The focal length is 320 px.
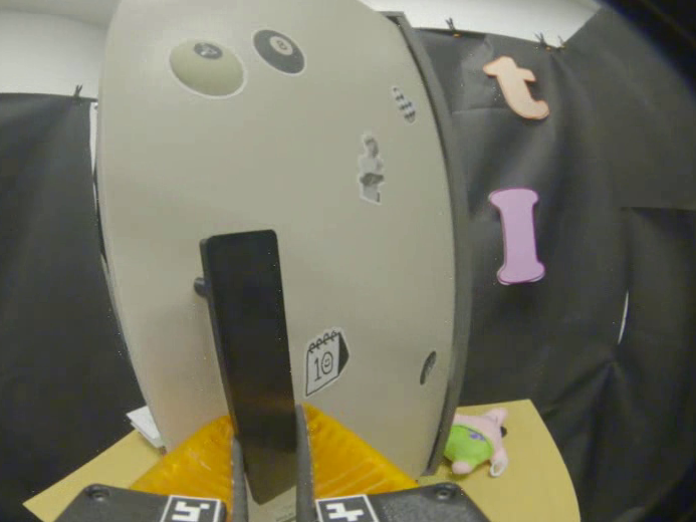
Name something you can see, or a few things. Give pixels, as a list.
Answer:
- light wooden floor panel (535, 500)
- shoe cabinet door (269, 199)
- orange ridged mat (350, 455)
- small calendar sticker (324, 360)

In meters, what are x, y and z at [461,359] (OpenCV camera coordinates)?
(0.161, 0.146, 0.402)

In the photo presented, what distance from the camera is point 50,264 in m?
0.710

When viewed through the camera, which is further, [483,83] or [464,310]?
[483,83]

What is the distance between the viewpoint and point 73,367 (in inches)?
28.74

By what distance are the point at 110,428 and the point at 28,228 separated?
0.894 m

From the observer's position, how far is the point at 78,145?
2.624 ft

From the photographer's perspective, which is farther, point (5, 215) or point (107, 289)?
point (107, 289)

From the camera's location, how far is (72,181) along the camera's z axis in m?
0.787

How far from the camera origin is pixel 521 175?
0.823 m

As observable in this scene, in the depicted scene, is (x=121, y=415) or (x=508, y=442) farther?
(x=121, y=415)

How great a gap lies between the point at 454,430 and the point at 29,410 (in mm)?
1286

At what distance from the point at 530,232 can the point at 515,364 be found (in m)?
0.472

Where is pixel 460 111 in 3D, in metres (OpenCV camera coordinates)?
(0.370, -0.509, 0.835)

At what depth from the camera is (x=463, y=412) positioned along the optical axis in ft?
2.744

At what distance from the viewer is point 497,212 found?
0.862 meters

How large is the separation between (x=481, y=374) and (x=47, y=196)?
1600mm

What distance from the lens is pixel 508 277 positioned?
880mm
